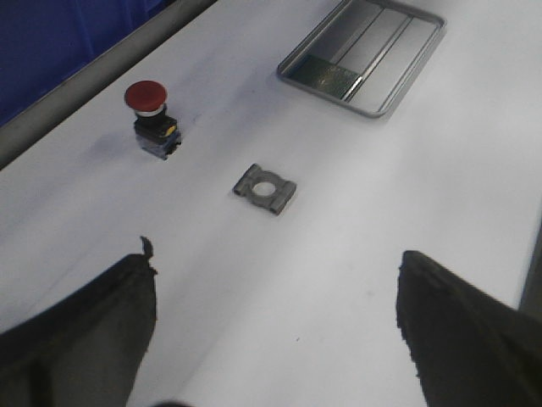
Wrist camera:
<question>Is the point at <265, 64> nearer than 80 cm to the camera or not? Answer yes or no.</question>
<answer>Yes</answer>
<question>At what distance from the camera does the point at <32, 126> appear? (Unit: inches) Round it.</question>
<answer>18 in</answer>
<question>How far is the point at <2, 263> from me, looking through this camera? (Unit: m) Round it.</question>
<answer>0.37 m</answer>
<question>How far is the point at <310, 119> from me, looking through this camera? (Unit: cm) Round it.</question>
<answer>48 cm</answer>
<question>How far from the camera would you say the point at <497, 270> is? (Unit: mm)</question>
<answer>372 mm</answer>
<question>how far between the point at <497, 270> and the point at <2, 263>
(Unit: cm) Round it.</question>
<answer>44 cm</answer>
